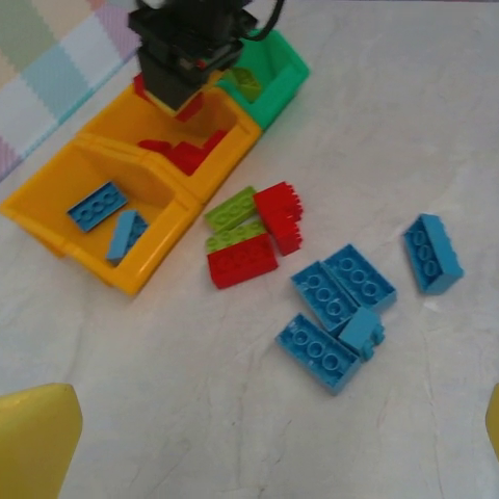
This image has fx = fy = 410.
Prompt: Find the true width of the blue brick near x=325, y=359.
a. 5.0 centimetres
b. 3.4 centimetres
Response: b

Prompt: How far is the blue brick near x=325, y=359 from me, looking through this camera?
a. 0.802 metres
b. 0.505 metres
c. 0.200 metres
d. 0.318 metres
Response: d

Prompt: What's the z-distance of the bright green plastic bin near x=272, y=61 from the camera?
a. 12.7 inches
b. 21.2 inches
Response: b

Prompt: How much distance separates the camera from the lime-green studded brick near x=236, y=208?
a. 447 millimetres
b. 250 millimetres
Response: a

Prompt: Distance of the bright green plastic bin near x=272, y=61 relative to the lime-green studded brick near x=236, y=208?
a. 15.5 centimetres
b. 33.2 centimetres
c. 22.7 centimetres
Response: c

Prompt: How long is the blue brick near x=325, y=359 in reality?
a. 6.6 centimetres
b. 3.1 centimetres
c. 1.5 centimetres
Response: a

